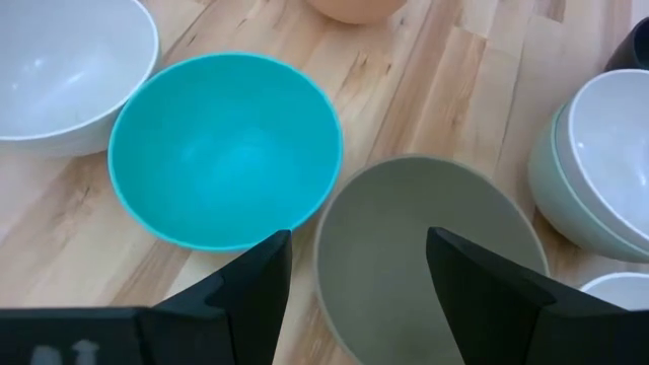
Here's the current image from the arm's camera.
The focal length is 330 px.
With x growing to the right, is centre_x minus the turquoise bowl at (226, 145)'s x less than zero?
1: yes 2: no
2
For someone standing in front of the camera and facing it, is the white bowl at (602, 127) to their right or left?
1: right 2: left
2
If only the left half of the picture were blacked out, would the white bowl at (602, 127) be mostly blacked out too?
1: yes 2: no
2
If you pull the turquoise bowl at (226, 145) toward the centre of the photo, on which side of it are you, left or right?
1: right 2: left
1
